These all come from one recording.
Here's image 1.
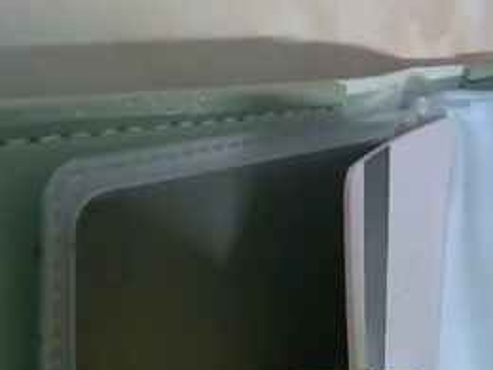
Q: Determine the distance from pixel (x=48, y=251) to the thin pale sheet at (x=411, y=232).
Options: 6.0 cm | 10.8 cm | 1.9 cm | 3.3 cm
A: 6.0 cm
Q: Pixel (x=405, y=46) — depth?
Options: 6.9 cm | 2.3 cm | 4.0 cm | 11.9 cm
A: 11.9 cm
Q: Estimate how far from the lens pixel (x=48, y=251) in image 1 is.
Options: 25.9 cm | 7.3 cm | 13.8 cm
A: 7.3 cm
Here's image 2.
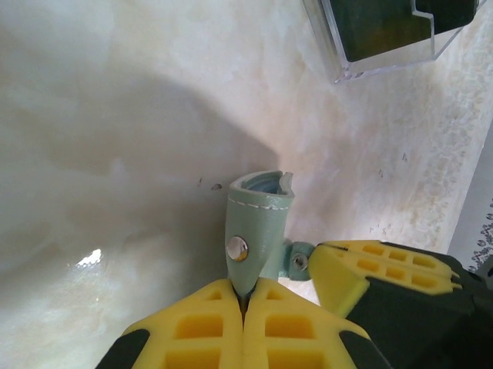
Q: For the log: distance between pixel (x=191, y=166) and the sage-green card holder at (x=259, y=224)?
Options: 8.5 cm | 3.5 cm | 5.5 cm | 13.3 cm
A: 5.5 cm
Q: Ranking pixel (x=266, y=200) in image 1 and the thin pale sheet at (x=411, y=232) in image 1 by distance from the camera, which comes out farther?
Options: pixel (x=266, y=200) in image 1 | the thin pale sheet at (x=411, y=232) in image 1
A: the thin pale sheet at (x=411, y=232) in image 1
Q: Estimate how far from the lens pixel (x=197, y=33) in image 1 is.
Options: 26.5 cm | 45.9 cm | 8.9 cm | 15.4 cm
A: 8.9 cm
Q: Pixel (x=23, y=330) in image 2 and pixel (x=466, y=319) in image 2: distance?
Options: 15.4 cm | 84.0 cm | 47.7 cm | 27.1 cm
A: 15.4 cm
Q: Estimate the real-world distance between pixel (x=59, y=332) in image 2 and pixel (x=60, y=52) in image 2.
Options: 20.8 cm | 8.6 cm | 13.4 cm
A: 8.6 cm
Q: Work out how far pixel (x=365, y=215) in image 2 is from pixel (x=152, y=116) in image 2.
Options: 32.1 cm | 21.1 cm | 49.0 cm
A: 21.1 cm
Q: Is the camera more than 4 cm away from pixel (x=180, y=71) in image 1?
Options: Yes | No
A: Yes
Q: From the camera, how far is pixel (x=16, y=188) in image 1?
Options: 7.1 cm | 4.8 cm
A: 7.1 cm
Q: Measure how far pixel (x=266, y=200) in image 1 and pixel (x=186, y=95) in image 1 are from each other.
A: 1.7 cm
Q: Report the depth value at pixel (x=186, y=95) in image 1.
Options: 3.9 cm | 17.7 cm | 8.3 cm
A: 8.3 cm
